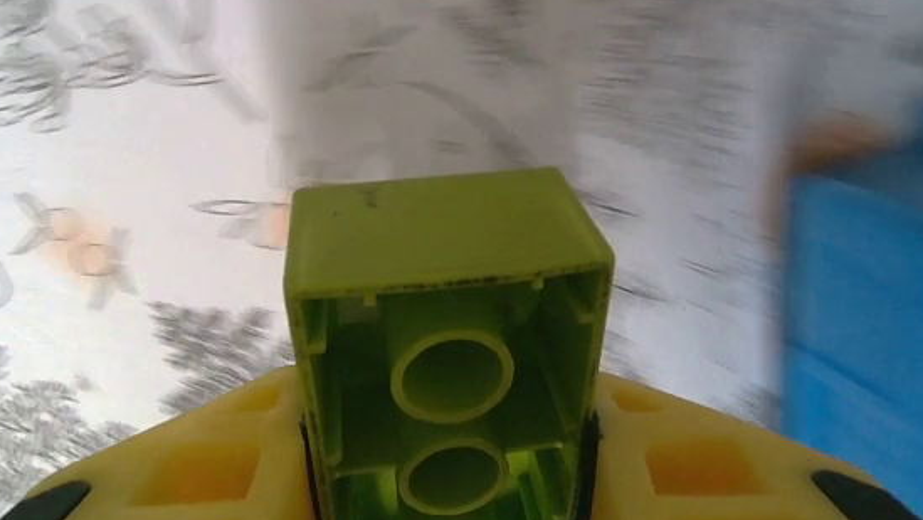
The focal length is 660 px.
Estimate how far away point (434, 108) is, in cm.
13.4
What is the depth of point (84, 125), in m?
0.116
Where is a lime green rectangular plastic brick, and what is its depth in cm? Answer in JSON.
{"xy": [448, 298], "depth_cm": 7.1}
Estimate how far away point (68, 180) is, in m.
0.118
